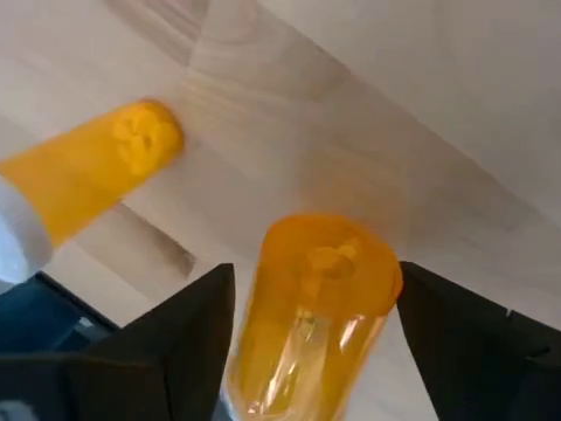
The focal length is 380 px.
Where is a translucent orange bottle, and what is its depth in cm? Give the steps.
Location: (329, 281)
Endpoints: (249, 307), (374, 341)
Span in pixels = √((374 - 249)² + (341 - 307)²) = 130 px
Actual span ≈ 3.6 cm
Depth = focal length · actual span / span in pixels = 380 · 3.6 / 130 = 10.5 cm
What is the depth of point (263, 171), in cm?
11.9
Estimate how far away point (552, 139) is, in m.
0.084
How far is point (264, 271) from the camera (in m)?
0.104
